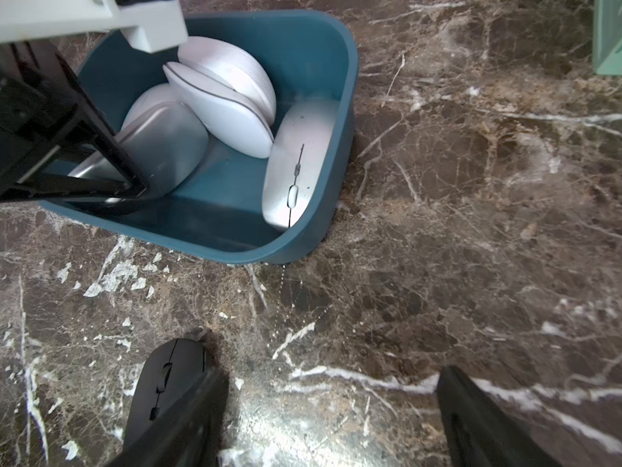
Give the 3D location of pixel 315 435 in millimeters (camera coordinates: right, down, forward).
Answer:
(4, 121, 168)

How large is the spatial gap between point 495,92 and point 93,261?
379mm

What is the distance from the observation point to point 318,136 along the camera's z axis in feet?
0.64

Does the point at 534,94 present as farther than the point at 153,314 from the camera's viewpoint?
No

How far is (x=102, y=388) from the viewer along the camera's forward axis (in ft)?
0.73

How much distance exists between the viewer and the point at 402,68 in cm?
22.1

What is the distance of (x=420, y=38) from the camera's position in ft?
0.73

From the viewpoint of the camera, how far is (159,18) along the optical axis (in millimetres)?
148

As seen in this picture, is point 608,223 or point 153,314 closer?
point 608,223

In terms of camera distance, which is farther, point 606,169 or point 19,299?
point 19,299

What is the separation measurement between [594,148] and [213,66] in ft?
0.89

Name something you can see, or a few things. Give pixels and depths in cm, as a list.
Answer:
- storage box (321, 57): 19.6 cm
- silver mouse (168, 149): 21.5 cm
- black mouse (168, 380): 18.2 cm

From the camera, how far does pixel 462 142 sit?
188mm

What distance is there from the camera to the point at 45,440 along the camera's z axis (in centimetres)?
22.7

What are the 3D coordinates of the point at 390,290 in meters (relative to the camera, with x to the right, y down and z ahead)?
(0.055, 0.037, 0.177)

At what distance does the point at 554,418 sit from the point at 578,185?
0.437 feet

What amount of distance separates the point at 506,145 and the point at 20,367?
44.6 cm

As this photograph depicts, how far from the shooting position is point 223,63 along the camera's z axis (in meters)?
0.20
